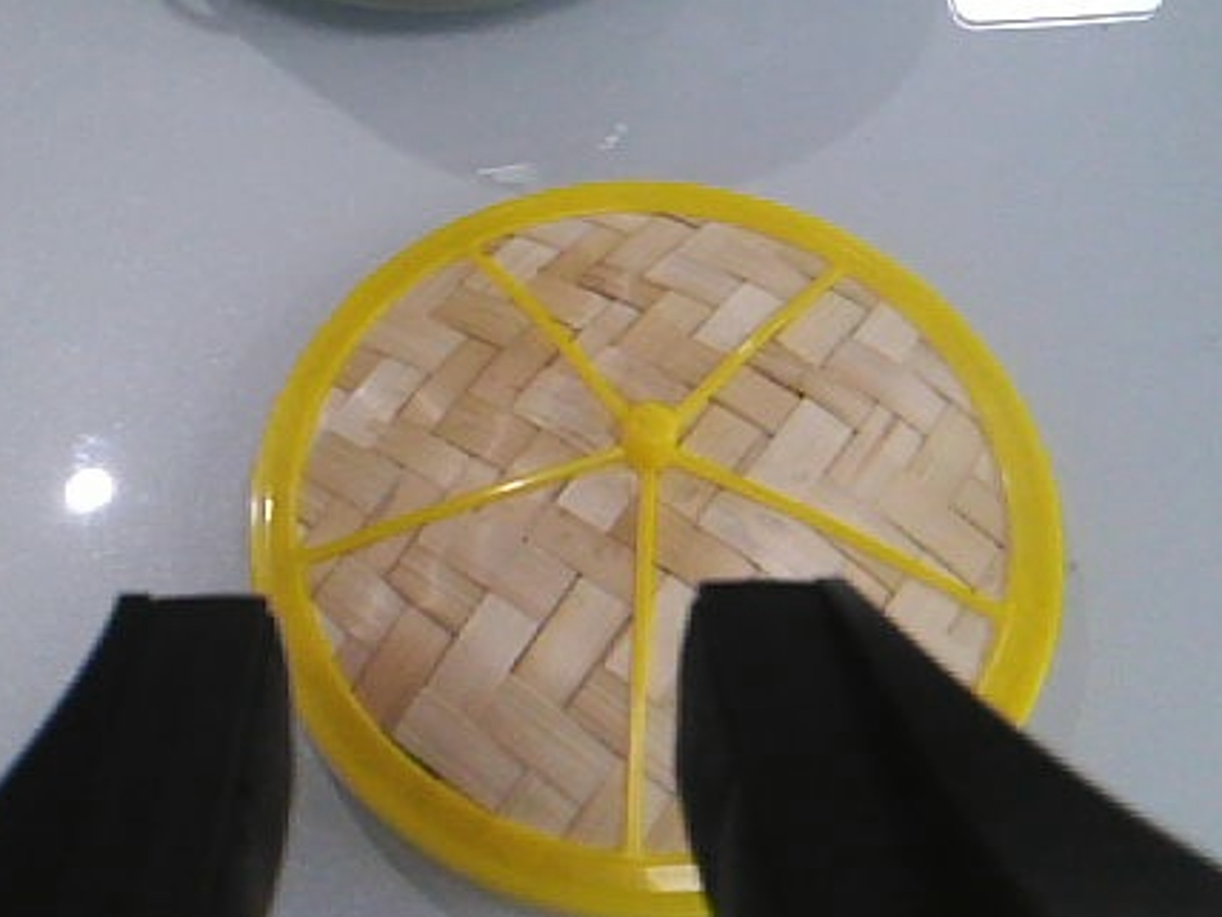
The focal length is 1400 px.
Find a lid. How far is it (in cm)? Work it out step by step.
Position in the image: (598, 401)
Edge pixels: (316, 736), (962, 326)
Apparent span = √((962 - 316)² + (736 - 326)²) = 765 px
True span ≈ 21.9 cm
Depth = focal length × true span / apparent span = 1400 × 21.9 / 765 = 40.1 cm
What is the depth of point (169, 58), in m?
0.522
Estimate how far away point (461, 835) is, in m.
0.341
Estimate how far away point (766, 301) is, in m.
0.412
